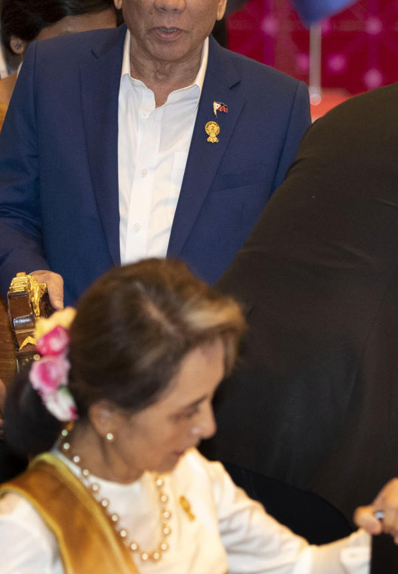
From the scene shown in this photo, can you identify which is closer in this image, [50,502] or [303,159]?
[50,502]

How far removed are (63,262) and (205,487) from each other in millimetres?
1277

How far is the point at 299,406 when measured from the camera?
150 inches

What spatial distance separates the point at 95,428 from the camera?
121 inches

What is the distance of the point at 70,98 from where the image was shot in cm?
466

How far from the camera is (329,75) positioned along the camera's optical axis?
47.5 feet

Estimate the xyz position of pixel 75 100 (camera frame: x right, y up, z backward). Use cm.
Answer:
(-24, 36, -466)

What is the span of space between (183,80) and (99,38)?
0.22 meters

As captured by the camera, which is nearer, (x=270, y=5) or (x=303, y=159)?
(x=303, y=159)

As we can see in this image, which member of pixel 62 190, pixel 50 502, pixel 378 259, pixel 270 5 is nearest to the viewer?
pixel 50 502

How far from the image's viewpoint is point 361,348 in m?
3.76

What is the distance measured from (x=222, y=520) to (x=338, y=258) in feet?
2.24

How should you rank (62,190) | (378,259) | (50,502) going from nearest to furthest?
(50,502)
(378,259)
(62,190)

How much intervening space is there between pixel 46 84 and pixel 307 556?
1.58 metres

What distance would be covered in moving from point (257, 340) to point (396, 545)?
0.91 metres

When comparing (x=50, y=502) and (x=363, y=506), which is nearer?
(x=50, y=502)

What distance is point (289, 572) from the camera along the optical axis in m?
3.36

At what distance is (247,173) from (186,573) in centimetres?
158

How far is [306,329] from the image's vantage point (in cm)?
383

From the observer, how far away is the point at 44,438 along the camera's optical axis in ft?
10.3

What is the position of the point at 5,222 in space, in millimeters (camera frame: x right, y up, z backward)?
(-365, 121, -4547)

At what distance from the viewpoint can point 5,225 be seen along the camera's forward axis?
14.9 feet

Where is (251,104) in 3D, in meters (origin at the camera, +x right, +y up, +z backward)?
(0.10, 0.35, -4.69)
